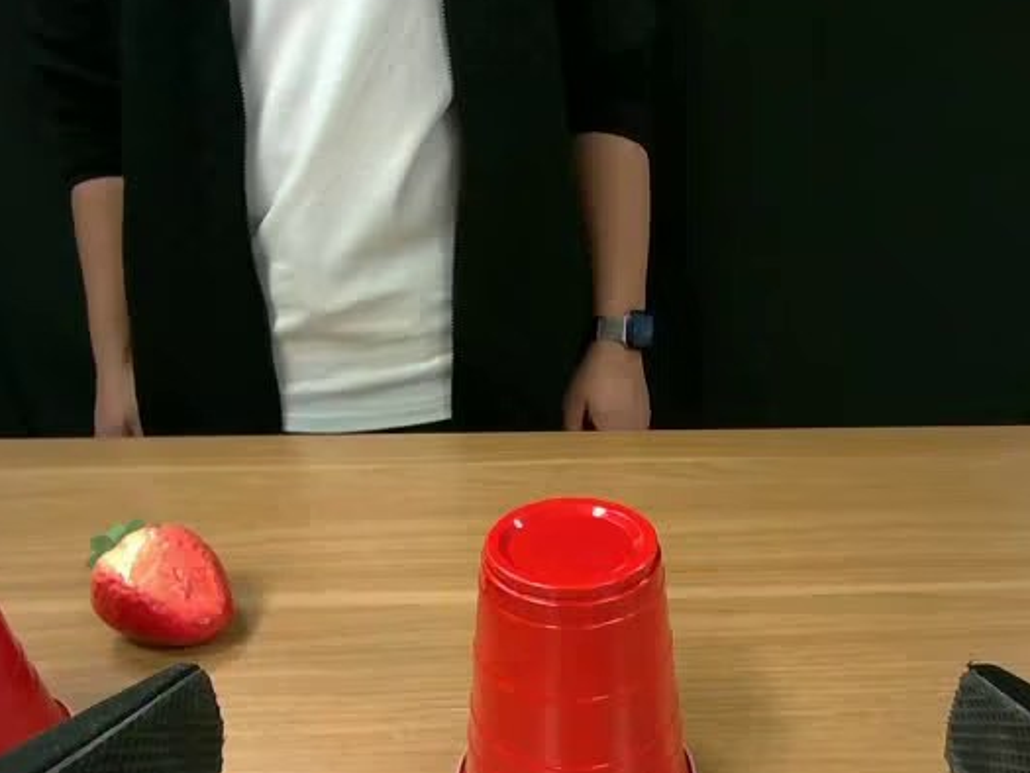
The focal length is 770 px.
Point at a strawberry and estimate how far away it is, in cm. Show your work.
Location: (157, 581)
Edge pixels: (160, 524), (160, 644)
Size in the image = 644 - 524 = 120 px
Real size ~ 6.1 cm
Depth = focal length * real size / size in the image = 770 * 6.1 / 120 = 39.1 cm
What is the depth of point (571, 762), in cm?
25.8
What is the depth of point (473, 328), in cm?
66.2
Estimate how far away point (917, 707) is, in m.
0.35
